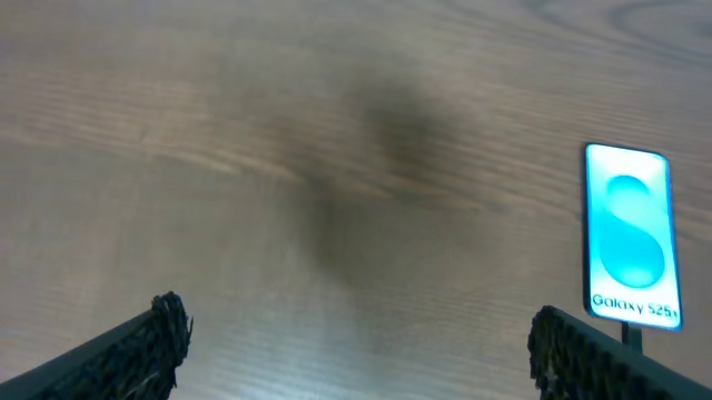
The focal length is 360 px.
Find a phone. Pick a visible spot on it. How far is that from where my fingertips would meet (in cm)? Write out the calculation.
Where the fingertips would meet: pixel (354, 328), depth ≈ 9.5 cm
Phone: pixel (631, 277), depth ≈ 29.8 cm
Ahead = object depth − fingertip depth = 29.8 − 9.5 = 20.3 cm
Right of the fingertips ≈ 22.8 cm
Down from the fingertips ≈ 3.0 cm
Total distance = √(ahead² + right² + down²) = √(20.3² + 22.8² + 3.0²) = 30.7 cm
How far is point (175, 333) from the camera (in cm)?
9.4
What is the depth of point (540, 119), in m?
0.351
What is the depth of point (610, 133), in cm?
34.9
